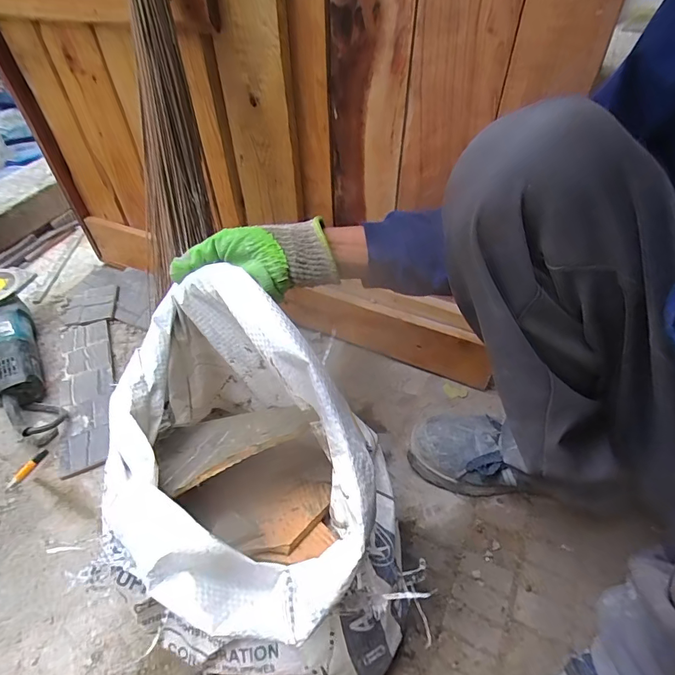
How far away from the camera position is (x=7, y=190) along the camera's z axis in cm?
91.5

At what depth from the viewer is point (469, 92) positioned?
0.430 metres

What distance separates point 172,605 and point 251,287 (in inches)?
9.67

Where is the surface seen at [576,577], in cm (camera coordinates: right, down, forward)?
(26.5, 26.7, 46.3)

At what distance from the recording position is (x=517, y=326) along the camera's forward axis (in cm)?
29.7

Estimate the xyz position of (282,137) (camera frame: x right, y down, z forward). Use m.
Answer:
(-0.070, -0.255, 0.531)

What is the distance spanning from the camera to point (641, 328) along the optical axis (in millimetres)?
274

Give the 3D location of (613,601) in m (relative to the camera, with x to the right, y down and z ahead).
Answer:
(0.251, 0.240, 0.380)

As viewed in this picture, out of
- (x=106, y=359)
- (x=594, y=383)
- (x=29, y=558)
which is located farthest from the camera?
(x=106, y=359)

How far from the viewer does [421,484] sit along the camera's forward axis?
0.540 metres

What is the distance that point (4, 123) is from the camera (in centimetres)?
144.6

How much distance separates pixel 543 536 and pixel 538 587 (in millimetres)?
58

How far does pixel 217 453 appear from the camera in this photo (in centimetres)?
38.4

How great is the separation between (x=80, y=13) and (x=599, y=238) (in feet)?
2.104

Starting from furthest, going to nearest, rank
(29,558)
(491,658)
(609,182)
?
(29,558)
(491,658)
(609,182)

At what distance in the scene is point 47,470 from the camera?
564 millimetres

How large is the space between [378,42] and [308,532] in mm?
492

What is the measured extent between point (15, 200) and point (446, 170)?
909 mm

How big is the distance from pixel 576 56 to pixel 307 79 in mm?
281

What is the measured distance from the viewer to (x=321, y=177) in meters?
0.567

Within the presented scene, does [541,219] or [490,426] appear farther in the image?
[490,426]

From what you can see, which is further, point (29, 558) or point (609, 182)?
point (29, 558)
